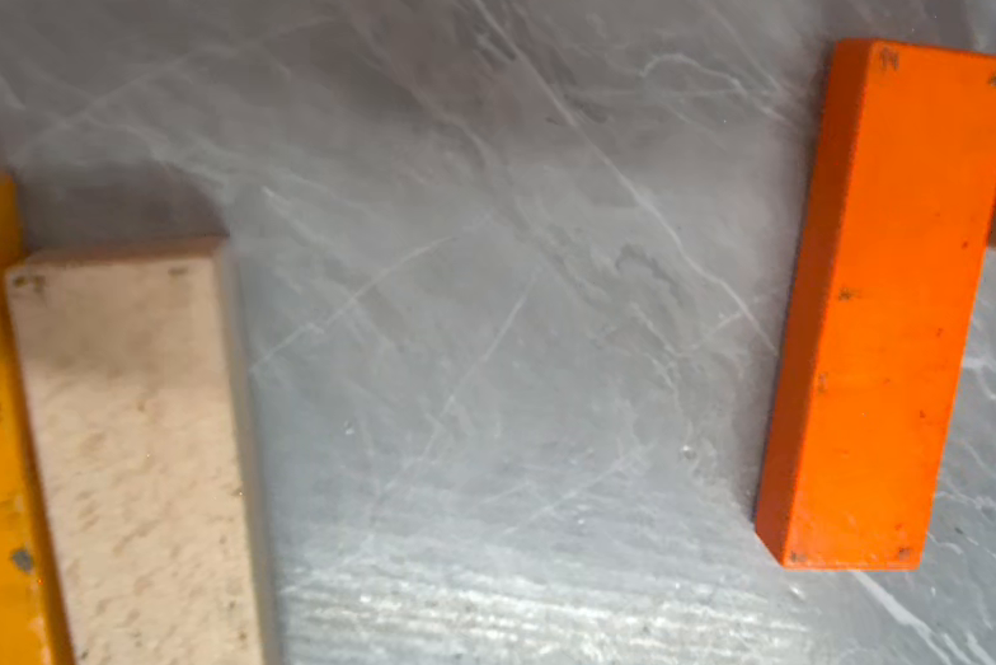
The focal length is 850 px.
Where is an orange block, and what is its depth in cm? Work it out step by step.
Location: (912, 146)
Opposite edges: (836, 567), (930, 48)
Apparent size = sqrt((930 - 836)**2 + (567 - 48)**2) = 527 px
Actual size ~ 8.9 cm
Depth = focal length * actual size / apparent size = 850 * 8.9 / 527 = 14.4 cm
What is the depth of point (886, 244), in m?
0.15
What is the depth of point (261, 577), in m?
0.14
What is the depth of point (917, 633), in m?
0.18
